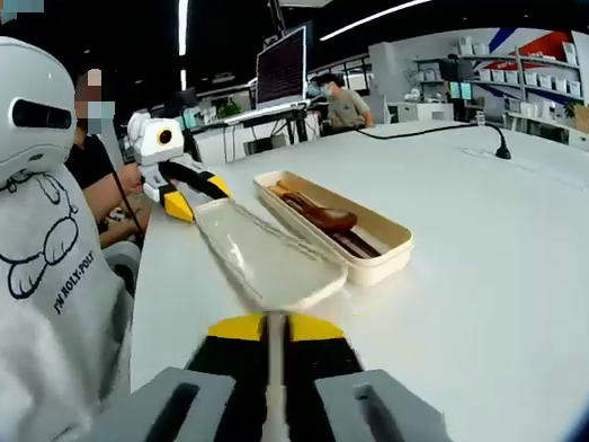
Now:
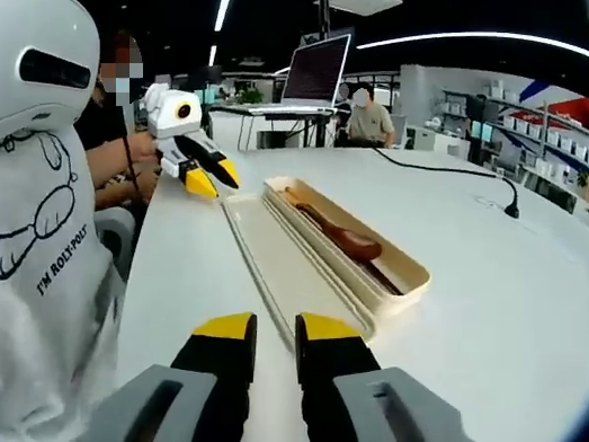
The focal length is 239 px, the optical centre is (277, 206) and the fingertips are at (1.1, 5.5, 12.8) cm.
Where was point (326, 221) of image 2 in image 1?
[309, 204]
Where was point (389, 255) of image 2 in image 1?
[368, 222]
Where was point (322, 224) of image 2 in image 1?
[304, 208]
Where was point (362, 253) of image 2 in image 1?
[339, 225]
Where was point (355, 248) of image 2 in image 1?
[333, 222]
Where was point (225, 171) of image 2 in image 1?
[216, 187]
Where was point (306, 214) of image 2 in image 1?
[291, 202]
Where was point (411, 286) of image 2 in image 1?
[391, 246]
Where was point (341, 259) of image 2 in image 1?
[319, 237]
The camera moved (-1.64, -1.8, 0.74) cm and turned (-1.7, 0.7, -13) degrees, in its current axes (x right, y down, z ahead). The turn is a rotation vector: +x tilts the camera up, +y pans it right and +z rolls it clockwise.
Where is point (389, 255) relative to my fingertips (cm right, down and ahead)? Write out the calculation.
In image 1: (368, 222)
Lens distortion: too large to triangulate
Depth ~ 17.9 cm
Right of the camera ~ 9.2 cm
Down from the camera ~ 4.0 cm
From the fingertips = (right, down, depth) - fingertips = (9.2, 4.0, 17.9) - (1.1, 5.5, 12.8) = (8.1, -1.5, 5.1) cm
Between the fingers? no
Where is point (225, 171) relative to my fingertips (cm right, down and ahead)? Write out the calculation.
In image 1: (216, 187)
Lens distortion: small
Without the rotation = (216, 187) rotated by (1.7, -0.7, 13) degrees = (219, 166)
Shift in x = 219 - 225 = -6 px, too small to triangulate
Depth ~ 32.0 cm
Right of the camera ~ -7.1 cm
Down from the camera ~ -4.8 cm
From the fingertips = (right, down, depth) - fingertips = (-7.1, -4.8, 32.0) - (1.1, 5.5, 12.8) = (-8.2, -10.3, 19.2) cm
Between the fingers? no
